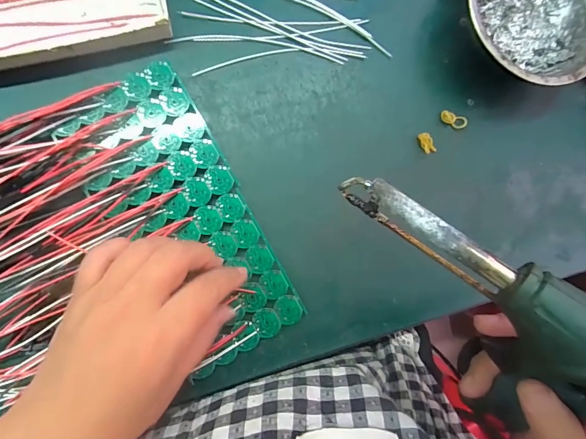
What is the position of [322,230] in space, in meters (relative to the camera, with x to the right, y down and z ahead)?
(0.023, 0.009, 0.274)

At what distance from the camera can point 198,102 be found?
0.871 feet

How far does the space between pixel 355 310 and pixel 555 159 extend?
22.6 centimetres

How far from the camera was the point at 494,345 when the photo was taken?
20.5 centimetres

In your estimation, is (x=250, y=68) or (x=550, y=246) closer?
(x=250, y=68)

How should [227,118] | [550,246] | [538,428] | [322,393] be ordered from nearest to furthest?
[538,428]
[322,393]
[227,118]
[550,246]

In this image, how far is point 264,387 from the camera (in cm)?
22.1

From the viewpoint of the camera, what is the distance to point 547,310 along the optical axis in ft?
0.505

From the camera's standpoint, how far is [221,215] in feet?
0.847

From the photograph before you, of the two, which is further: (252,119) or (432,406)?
(432,406)

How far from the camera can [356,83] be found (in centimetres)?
28.6

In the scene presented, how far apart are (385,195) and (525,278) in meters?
0.077

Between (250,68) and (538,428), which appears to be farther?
(250,68)

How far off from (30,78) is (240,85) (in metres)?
0.151

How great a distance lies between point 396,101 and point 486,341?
0.193 metres

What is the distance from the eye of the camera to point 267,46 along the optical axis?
274 mm

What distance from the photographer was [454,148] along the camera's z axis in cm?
29.7

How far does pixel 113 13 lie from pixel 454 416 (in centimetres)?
44.7

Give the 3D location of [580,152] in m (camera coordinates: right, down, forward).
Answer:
(0.261, -0.061, 0.314)

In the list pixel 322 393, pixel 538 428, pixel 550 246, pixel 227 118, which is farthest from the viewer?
pixel 550 246

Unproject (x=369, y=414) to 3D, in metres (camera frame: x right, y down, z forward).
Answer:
(0.046, 0.116, 0.205)

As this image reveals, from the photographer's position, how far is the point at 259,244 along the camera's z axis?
10.25 inches

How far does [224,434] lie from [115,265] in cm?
11.3
